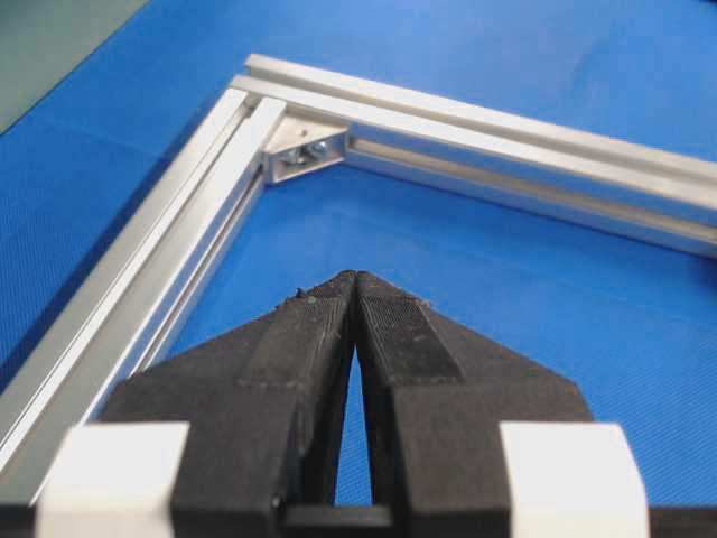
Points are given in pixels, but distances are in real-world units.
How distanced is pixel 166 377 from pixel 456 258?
0.753 feet

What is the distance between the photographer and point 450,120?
1.048ft

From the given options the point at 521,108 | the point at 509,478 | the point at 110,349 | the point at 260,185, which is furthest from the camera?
the point at 521,108

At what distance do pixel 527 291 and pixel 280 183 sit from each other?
0.118m

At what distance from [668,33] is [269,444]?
43.9cm

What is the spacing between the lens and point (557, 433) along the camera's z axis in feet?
0.222

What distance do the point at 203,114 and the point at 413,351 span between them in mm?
283

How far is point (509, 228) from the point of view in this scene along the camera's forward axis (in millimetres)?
312

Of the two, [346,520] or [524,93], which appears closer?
[346,520]

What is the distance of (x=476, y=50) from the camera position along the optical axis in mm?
400

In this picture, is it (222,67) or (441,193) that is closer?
(441,193)

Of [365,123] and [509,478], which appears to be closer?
[509,478]

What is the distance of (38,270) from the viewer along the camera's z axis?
28.1 centimetres

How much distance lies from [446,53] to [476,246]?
0.470 feet

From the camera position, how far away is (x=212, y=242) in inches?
10.80

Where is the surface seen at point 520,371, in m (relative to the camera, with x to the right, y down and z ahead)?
(0.020, 0.012, 0.080)

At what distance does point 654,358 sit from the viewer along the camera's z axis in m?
0.273

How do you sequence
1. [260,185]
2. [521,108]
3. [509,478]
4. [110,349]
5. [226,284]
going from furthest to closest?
1. [521,108]
2. [260,185]
3. [226,284]
4. [110,349]
5. [509,478]

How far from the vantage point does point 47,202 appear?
30.5 centimetres

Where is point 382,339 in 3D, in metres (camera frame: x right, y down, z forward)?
(0.005, 0.010, 0.097)

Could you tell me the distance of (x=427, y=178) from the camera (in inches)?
12.61

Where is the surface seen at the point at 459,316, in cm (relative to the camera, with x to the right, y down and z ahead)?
(4.5, 2.0, 27.9)

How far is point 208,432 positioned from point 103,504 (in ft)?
0.038
